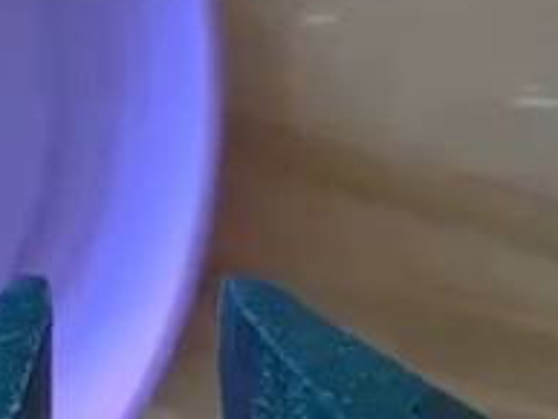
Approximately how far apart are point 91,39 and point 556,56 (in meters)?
0.070

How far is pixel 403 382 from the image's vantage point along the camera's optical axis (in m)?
0.081

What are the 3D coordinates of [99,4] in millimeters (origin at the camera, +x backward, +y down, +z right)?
(-152, -34, -29)

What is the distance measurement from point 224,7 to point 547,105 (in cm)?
5.0

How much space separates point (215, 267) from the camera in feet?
0.530

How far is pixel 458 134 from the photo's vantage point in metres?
0.152

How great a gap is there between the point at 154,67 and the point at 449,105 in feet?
0.147

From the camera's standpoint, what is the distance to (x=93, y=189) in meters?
0.159

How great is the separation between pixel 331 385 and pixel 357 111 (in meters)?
0.080

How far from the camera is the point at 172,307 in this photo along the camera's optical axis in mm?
140

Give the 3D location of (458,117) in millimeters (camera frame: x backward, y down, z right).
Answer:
(-151, -14, 26)

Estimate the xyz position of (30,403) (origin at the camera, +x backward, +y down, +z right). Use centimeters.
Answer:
(-7.5, 1.6, -2.0)

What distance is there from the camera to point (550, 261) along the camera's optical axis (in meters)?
0.153

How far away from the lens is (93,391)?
0.483 feet

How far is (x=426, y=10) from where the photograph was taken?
0.149 metres

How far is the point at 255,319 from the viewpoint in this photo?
0.302 ft
